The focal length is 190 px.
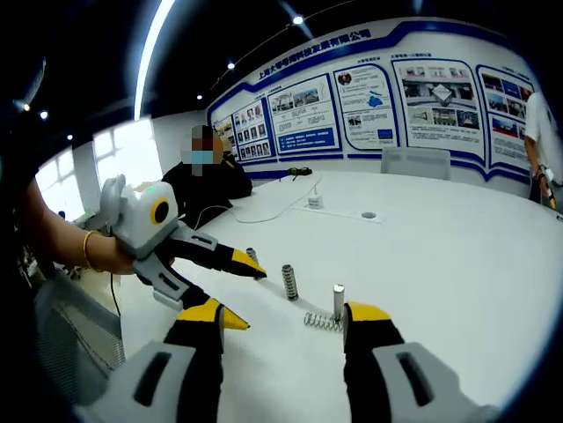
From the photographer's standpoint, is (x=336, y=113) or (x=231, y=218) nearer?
(x=231, y=218)

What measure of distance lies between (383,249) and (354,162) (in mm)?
2125

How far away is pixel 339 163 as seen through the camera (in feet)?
7.627

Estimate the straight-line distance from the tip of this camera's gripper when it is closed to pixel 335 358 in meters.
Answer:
0.104

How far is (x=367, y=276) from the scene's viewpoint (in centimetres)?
26.2

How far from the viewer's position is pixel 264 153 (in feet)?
10.770

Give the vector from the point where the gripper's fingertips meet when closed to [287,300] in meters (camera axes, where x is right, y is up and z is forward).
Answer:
(-0.001, -0.058, 0.122)

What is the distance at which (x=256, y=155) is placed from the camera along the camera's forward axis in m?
3.450

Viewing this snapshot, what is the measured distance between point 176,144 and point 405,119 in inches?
190.54

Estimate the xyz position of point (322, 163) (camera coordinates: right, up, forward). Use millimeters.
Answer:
(536, 775, 2530)

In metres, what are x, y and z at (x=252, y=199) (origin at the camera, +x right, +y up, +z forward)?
(-0.140, 0.079, 0.801)

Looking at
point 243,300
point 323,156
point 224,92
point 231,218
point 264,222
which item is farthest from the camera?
point 224,92

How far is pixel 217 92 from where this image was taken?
136.05 inches

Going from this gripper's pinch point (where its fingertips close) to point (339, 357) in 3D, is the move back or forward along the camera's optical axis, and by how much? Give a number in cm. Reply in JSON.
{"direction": "forward", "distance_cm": 2.5}

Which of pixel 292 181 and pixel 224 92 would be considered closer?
pixel 292 181

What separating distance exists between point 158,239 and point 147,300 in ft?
0.708

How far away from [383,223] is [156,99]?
4.922 metres

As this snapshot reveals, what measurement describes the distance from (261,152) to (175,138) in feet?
8.457

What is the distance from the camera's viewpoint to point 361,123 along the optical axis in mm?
1858

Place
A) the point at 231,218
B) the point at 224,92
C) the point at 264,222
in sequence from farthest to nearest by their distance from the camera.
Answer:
the point at 224,92
the point at 231,218
the point at 264,222

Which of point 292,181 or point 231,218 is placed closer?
point 231,218

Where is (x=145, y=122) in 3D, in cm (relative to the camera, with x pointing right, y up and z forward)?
(-343.6, 235.9, 313.3)

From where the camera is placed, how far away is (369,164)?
2.028 meters

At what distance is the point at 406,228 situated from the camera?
1.183 ft

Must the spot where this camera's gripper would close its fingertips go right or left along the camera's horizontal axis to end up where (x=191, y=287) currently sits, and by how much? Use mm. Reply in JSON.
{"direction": "left", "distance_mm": 94}

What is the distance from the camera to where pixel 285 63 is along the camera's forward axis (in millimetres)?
2092

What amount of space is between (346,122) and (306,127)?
632 mm
